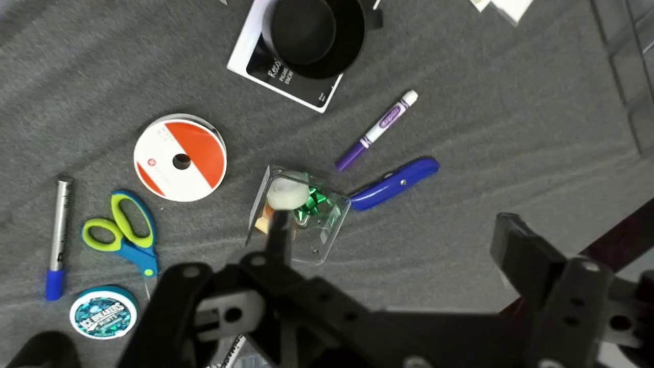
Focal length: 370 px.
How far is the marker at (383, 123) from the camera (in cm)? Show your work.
Actual size ≈ 14.0 cm
Edges: (338, 169), (415, 92)
Size in the image = √((415 − 338)² + (169 − 92)²) = 109 px
Depth = focal length × actual size ÷ size in the image = 370 × 14.0 ÷ 109 = 47.5 cm
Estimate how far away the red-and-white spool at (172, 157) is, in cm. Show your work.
Actual size ≈ 9.9 cm
Edges: (134, 157), (226, 157)
Size in the image = 226 − 134 = 92 px
Depth = focal length × actual size ÷ size in the image = 370 × 9.9 ÷ 92 = 39.8 cm
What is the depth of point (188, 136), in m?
0.420
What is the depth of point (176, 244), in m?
0.495
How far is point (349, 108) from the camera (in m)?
0.478
